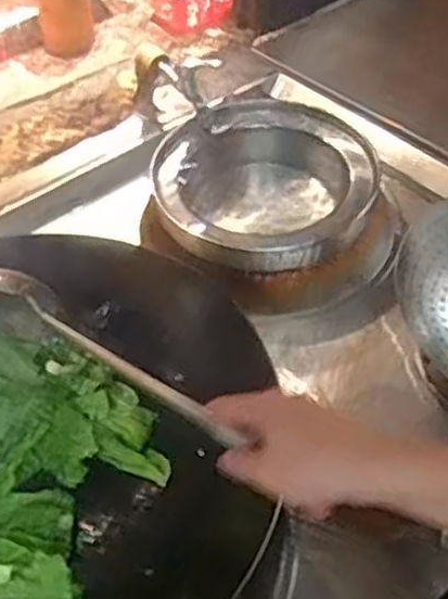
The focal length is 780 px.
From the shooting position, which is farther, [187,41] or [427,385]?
[187,41]

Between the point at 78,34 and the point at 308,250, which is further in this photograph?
the point at 78,34

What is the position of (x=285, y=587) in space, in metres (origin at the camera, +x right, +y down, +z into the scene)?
(0.059, 0.276, 0.755)

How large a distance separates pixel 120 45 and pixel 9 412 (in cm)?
92.9

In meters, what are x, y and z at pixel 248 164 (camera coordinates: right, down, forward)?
(0.037, -0.201, 1.156)

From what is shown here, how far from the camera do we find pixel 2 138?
4.000 feet

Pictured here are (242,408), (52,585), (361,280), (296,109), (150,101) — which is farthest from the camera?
(150,101)

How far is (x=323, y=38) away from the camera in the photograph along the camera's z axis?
1433mm

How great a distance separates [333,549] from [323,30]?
1.02 meters

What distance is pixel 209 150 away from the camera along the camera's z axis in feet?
3.78

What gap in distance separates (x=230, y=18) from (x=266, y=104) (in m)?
0.41

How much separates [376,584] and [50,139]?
0.83 metres

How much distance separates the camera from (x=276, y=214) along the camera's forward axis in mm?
1119

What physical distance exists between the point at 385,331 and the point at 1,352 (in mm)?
476

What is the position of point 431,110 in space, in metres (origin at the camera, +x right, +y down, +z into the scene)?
(0.368, -0.337, 1.377)

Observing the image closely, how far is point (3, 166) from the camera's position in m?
1.20

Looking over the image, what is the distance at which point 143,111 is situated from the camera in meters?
1.29

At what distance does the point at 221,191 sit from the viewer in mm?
1136

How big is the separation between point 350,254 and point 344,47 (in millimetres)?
543

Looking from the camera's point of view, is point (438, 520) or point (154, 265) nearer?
point (438, 520)

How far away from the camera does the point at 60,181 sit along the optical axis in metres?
1.19

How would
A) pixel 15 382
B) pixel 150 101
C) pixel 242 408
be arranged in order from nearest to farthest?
pixel 242 408 → pixel 15 382 → pixel 150 101

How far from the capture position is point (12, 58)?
1526 mm
